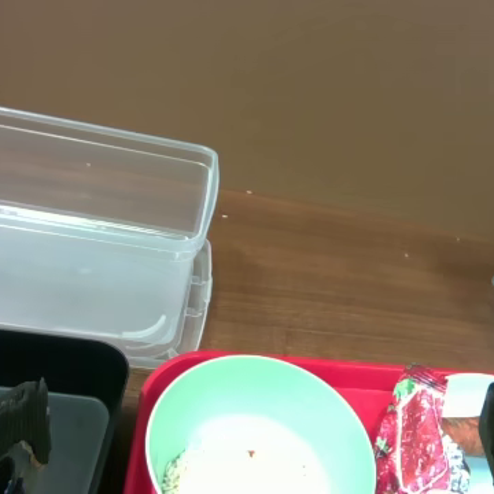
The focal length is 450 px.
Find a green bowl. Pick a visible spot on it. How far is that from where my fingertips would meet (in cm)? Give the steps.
Where the fingertips would meet: pixel (263, 406), depth ≈ 9.5 cm
Green bowl: pixel (238, 391), depth ≈ 28.1 cm
Ahead = object depth - fingertip depth = 28.1 - 9.5 = 18.6 cm
Right of the fingertips ≈ -1.8 cm
Down from the fingertips ≈ 5.7 cm
Distance = √(ahead² + right² + down²) = √(18.6² + (-1.8)² + 5.7²) = 19.5 cm
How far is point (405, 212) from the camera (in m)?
0.650
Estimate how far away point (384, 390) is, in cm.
34.2
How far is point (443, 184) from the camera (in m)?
0.632
